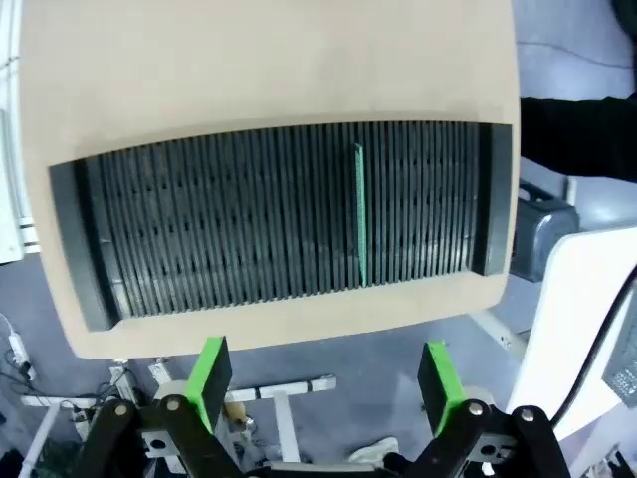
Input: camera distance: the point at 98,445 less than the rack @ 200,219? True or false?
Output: true
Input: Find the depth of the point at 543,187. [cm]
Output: around 147.6cm
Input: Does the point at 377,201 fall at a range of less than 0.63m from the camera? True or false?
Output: true
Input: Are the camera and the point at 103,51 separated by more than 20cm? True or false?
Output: true
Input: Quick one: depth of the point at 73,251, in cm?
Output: around 29.3cm
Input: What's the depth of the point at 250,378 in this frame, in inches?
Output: around 59.7in
